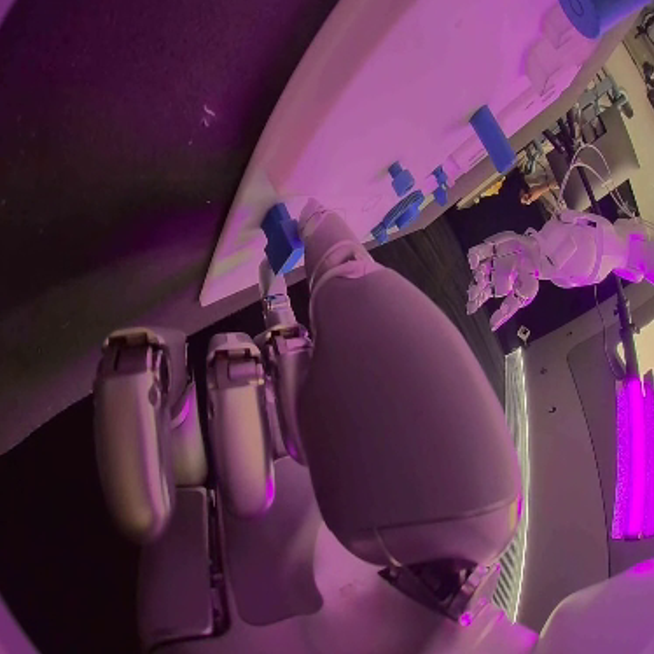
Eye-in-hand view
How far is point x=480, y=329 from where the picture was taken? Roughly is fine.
1957 mm.
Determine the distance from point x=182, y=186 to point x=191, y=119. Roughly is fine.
24 mm.
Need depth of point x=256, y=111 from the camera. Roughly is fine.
65 mm.
